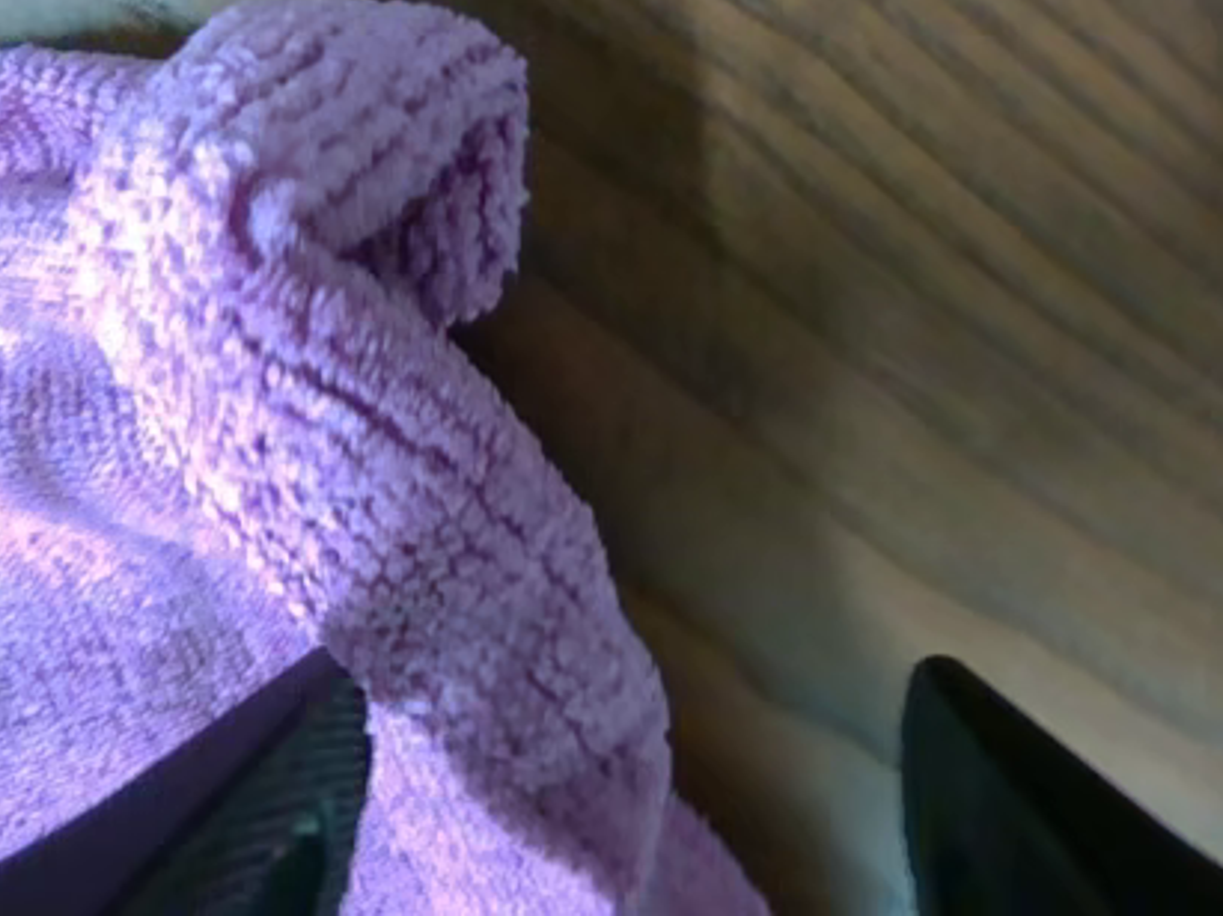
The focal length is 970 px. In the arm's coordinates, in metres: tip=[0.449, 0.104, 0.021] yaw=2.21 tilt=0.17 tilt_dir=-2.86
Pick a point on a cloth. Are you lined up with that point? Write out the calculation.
Cloth: at (114, 456)
Spot straight below the gripper: (628, 730)
Error right in the image ≈ -0.056 m
Error up in the image ≈ 0.022 m
Image right, in the arm's axes = (cos(yaw), sin(yaw)) = (cos(2.21), sin(2.21)) = (-0.597, 0.803)
Image up, in the arm's axes = (-sin(yaw), cos(yaw)) = (-0.803, -0.597)
Move = error right × image right + error up × image up = -0.056 × (-0.597, 0.803) + 0.022 × (-0.803, -0.597) = (0.016, -0.058) m
New position = tip + move = (0.449, 0.104) + (0.016, -0.058) = (0.465, 0.046) m
Length of the move = √(0.016² + (-0.058)²) = 0.060 m
Lined up (within 0.02 m)? 0.060 ≥ 0.02, so no
